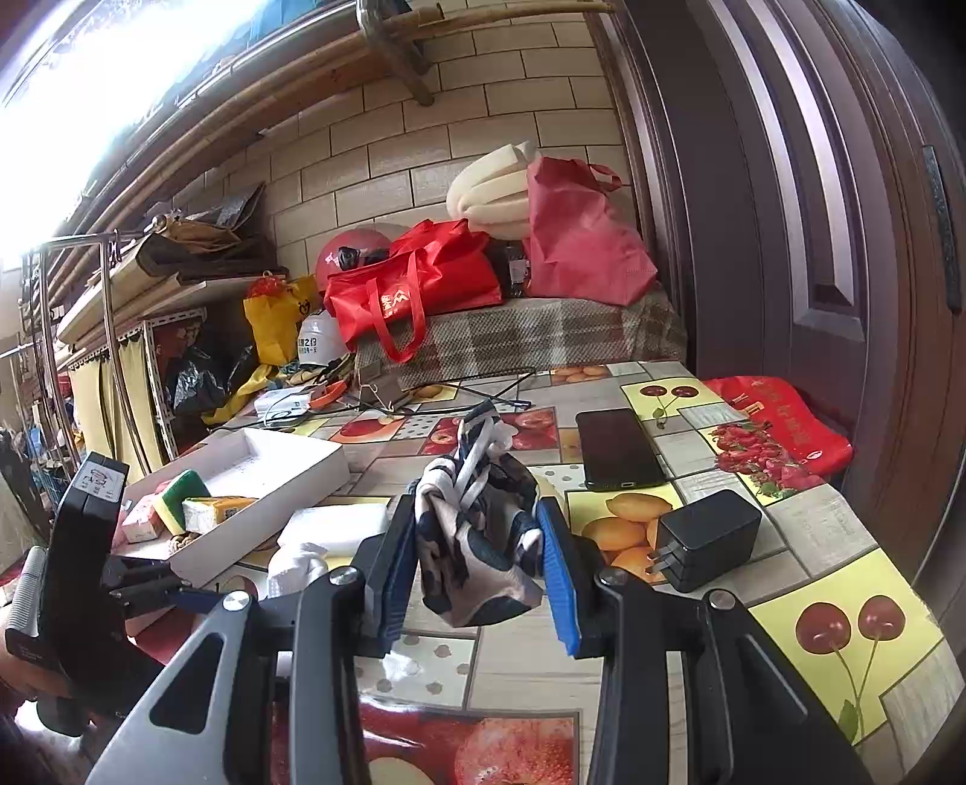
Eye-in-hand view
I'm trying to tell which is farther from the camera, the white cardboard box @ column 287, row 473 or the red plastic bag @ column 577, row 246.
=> The red plastic bag, it's more distant.
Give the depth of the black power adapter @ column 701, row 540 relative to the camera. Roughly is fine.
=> Close to 7 inches.
